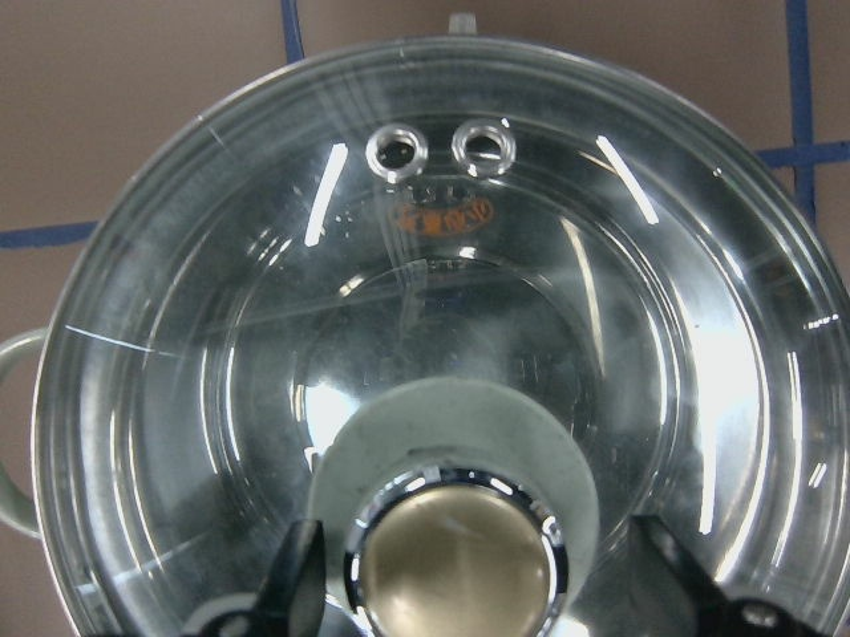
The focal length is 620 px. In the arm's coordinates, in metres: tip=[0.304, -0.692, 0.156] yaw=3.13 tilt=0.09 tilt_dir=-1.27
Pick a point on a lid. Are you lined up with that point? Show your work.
Lid: pixel (426, 268)
Going straight down, the gripper lands at: (473, 540)
Gap right in the picture ≈ -0.014 m
Gap up in the picture ≈ 0.077 m
Picture right, in the arm's axes = (cos(yaw), sin(yaw)) = (cos(3.13), sin(3.13)) = (-1.000, 0.012)
Picture up, in the arm's axes = (-sin(yaw), cos(yaw)) = (-0.012, -1.000)
Move = gap right · picture right + gap up · picture up = -0.014 · (-1.000, 0.012) + 0.077 · (-0.012, -1.000) = (0.013, -0.077) m
New position = tip + move = (0.304, -0.692) + (0.013, -0.077) = (0.317, -0.769) m
Distance to move = √(0.013² + (-0.077)²) = 0.078 m
Lined up (within 0.02 m)? 0.078 ≥ 0.02, so no
